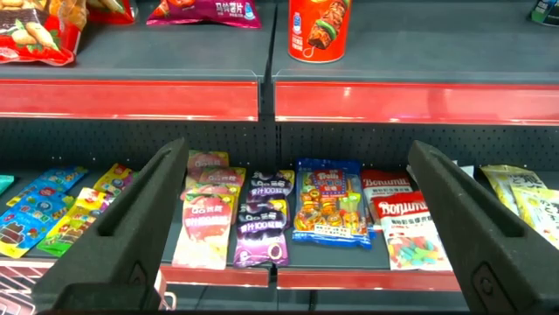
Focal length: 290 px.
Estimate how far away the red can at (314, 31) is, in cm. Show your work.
Actual size ≈ 6.2 cm
Endpoints: (288, 31), (347, 31)
Size in the image = 347 - 288 = 59 px
Depth = focal length × actual size / size in the image = 290 × 6.2 / 59 = 30.5 cm
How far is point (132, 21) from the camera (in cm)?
43.0
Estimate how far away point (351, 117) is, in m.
0.29
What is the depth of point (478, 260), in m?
0.08
